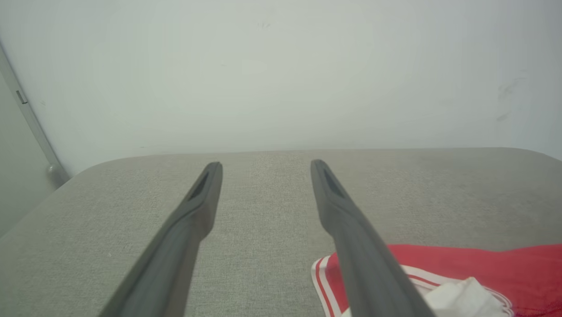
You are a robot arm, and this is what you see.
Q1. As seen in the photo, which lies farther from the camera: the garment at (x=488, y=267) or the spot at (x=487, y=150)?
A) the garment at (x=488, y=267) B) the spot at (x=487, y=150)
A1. B) the spot at (x=487, y=150)

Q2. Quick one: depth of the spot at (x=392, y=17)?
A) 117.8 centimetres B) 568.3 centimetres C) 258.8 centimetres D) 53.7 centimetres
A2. D) 53.7 centimetres

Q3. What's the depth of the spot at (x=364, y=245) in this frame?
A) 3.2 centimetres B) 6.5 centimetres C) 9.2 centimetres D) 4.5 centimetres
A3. B) 6.5 centimetres

